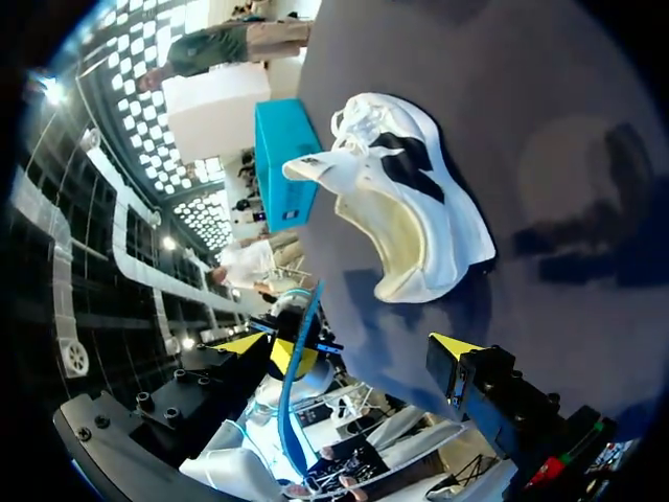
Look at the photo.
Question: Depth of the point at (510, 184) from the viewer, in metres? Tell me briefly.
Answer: The point at (510, 184) sits 0.156 metres from the camera.

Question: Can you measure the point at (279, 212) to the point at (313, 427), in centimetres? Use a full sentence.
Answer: The vector from the point at (279, 212) to the point at (313, 427) has a length of 436.0 centimetres.

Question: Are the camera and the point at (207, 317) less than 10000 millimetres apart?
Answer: Yes

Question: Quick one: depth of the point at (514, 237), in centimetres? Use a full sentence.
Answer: Seen from the camera, the point at (514, 237) lies at a depth of 16.8 centimetres.

